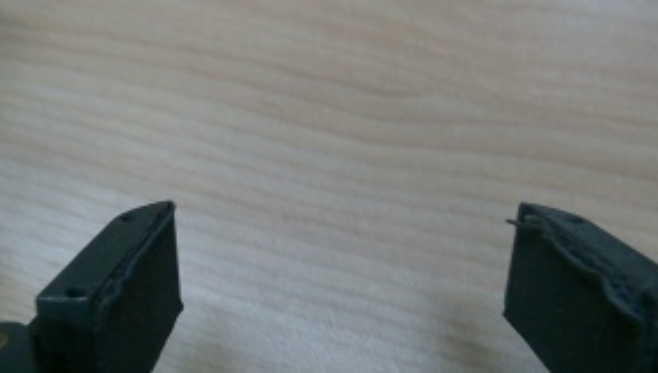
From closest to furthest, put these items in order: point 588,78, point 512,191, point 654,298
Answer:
point 654,298, point 512,191, point 588,78

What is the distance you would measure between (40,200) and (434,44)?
12.7 centimetres

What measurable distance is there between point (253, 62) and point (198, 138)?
3.3cm

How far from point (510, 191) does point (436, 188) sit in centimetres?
2.0

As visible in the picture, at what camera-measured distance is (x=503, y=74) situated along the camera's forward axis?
0.522 feet

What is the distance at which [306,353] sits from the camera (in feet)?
0.372

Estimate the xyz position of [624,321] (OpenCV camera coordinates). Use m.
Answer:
(0.039, 0.018, 0.067)

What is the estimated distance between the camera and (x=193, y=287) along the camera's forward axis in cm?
12.0

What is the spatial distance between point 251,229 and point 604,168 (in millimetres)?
99

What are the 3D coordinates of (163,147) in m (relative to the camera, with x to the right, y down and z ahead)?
(-0.047, -0.011, 0.140)

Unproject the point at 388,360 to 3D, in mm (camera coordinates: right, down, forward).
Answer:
(13, 40, 114)

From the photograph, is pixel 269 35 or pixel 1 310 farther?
pixel 269 35

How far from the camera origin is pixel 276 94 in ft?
0.497

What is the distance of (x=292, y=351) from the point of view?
0.372 feet

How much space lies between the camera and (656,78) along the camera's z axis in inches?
6.33

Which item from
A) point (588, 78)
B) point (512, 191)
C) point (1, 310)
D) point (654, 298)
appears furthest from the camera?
point (588, 78)

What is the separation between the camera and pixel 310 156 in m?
0.141

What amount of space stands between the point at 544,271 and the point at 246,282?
0.068 m

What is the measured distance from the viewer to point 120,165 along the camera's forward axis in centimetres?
13.7

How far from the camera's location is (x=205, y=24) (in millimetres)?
166

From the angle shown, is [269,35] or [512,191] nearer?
[512,191]

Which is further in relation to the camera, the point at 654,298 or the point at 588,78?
the point at 588,78

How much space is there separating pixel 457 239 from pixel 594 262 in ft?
0.185
